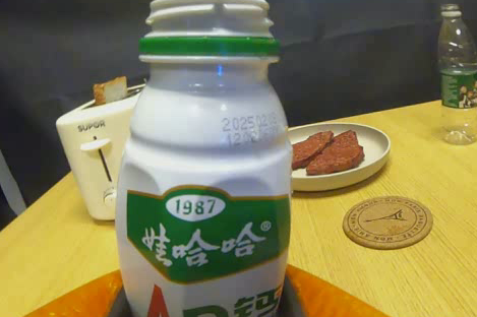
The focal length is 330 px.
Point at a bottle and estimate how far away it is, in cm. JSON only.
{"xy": [200, 223], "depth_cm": 8.0}
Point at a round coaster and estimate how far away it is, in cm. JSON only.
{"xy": [386, 223], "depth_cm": 27.0}
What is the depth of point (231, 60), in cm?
7.9
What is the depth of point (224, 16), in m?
0.079
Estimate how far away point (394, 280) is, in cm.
19.2
